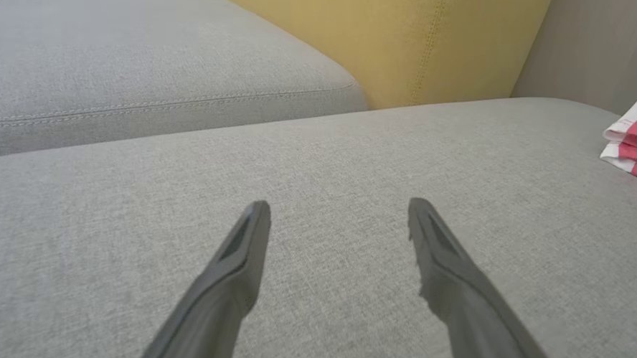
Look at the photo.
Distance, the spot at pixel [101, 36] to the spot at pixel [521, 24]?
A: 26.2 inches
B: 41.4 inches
A
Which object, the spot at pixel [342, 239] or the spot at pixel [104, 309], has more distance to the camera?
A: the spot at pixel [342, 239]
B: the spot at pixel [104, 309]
A
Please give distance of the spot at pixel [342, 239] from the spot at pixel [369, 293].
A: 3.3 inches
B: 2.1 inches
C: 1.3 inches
C
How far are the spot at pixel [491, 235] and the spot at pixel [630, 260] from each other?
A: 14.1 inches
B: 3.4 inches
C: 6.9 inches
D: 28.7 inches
B
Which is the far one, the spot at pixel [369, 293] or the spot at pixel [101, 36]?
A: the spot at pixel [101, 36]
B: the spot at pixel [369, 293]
A
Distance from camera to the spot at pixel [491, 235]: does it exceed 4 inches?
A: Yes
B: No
A
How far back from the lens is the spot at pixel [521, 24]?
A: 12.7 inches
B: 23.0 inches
B
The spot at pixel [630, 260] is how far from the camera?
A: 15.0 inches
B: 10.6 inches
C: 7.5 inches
C
